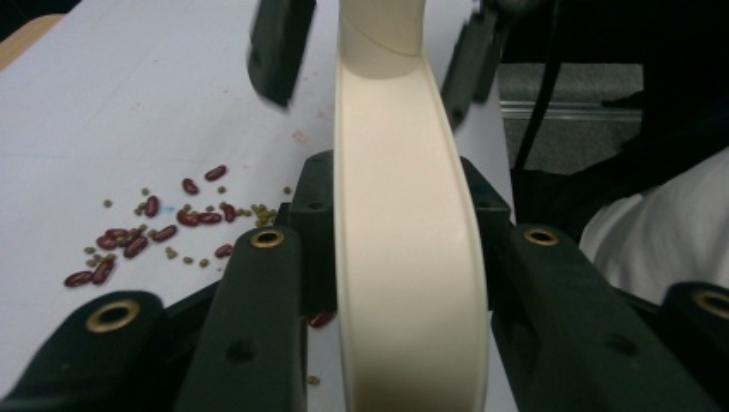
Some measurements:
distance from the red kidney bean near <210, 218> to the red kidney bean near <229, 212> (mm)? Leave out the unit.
13
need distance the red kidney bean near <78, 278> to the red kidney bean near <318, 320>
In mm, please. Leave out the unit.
153
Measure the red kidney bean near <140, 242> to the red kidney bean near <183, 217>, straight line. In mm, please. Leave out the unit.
30
